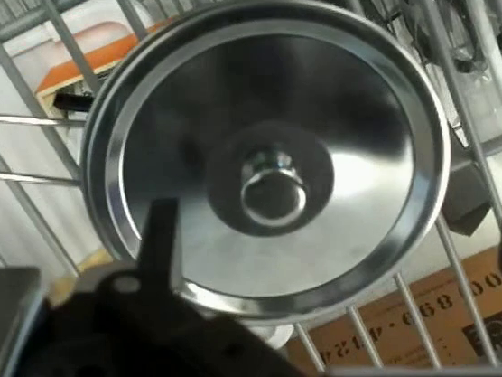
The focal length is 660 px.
Estimate the silver lid at x=266, y=119's real width, not how big it looks in the image. Give it in inches. Answer: 3.7 inches.
